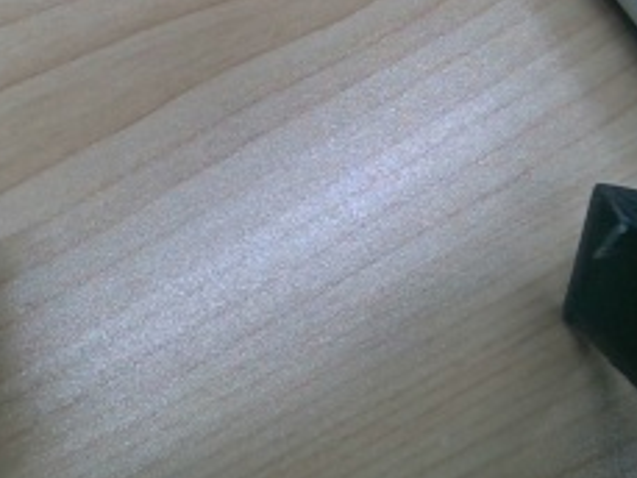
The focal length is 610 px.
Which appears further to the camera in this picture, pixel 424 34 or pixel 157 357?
pixel 424 34

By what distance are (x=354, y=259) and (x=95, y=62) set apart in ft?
0.20

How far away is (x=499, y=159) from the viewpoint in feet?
0.38

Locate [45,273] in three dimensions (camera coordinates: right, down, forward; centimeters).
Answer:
(-4.6, 0.6, 9.6)

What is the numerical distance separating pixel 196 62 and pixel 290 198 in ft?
0.11

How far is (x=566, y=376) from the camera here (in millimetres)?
104

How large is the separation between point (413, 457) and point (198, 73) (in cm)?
7.7

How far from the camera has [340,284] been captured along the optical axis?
4.08 inches

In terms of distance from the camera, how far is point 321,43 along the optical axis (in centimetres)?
11.9

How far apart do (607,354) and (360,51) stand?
69mm

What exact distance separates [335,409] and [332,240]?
2.8 cm

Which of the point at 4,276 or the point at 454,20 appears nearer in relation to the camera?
the point at 4,276

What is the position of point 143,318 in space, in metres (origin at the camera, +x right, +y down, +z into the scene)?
(-0.029, 0.013, 0.097)

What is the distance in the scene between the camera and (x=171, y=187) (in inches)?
4.11

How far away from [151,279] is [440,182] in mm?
54

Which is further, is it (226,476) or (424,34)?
(424,34)

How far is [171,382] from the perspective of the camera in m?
0.09

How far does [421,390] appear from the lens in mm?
100

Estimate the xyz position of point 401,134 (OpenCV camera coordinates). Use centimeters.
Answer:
(1.5, -1.9, 11.5)

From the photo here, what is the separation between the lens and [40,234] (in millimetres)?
98

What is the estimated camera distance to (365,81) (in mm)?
118
